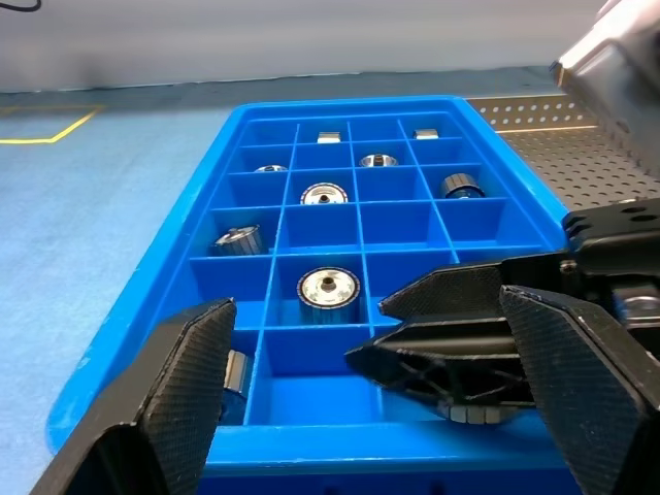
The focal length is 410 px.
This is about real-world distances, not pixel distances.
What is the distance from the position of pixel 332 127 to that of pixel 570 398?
36.7 cm

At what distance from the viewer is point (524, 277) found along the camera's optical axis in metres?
0.149

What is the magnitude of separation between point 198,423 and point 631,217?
13.7 cm

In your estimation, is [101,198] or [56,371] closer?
[56,371]

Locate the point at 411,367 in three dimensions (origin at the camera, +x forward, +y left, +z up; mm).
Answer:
(123, -25, -36)

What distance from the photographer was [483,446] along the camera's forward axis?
0.129 m

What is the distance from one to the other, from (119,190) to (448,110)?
0.344m

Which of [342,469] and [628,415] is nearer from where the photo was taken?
[628,415]

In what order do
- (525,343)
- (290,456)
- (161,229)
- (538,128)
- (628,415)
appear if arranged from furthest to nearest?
(538,128) → (161,229) → (290,456) → (525,343) → (628,415)

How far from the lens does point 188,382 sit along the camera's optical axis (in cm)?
7.3

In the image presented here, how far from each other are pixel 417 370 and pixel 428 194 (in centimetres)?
18.5

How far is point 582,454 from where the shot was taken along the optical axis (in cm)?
7.2

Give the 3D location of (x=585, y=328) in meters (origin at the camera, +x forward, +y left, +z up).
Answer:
(0.073, -0.046, -0.014)

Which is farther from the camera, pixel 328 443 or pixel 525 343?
pixel 328 443

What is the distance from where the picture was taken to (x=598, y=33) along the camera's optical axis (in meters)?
0.096

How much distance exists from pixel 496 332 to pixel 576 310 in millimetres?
39

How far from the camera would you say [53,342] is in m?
0.251

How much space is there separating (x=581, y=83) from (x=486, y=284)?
0.079m

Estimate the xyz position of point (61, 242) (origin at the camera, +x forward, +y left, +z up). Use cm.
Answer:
(34.3, 22.9, 0.5)

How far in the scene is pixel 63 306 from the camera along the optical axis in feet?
0.913

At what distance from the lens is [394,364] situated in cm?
12.8

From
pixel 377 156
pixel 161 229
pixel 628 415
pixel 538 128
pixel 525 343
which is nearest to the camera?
pixel 628 415

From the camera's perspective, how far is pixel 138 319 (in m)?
0.171
